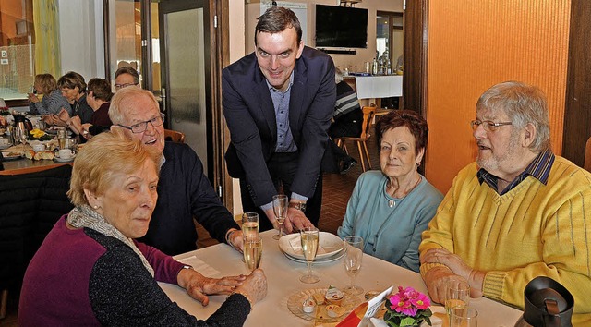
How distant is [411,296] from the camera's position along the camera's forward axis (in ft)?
4.55

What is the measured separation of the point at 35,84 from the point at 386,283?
21.8 ft

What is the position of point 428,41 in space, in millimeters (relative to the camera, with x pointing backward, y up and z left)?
(-3168, 675, -737)

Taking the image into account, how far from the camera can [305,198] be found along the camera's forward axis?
2.82 m

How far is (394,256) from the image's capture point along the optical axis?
232 centimetres

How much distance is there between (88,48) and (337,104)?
4.86 m

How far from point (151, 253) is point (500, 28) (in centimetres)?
195

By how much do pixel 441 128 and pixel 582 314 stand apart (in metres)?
1.64

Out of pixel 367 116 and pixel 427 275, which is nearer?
pixel 427 275

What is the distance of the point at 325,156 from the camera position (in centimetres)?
310

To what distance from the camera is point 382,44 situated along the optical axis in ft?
43.9

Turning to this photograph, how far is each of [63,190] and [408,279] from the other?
6.31 feet

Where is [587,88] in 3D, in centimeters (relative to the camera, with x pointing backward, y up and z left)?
(-246, 32, -125)

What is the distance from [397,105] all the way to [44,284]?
12090mm

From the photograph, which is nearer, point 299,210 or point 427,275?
point 427,275

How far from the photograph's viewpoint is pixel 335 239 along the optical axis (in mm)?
2213

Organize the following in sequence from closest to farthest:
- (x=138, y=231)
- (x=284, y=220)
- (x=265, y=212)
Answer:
(x=138, y=231) < (x=284, y=220) < (x=265, y=212)

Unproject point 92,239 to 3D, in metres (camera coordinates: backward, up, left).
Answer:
(-1.40, -0.19, 0.49)

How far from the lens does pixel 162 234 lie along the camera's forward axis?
2535 mm

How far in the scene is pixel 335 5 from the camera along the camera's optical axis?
39.0ft

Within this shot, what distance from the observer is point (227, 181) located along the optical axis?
5.37 meters

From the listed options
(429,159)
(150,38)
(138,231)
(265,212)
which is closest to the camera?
(138,231)
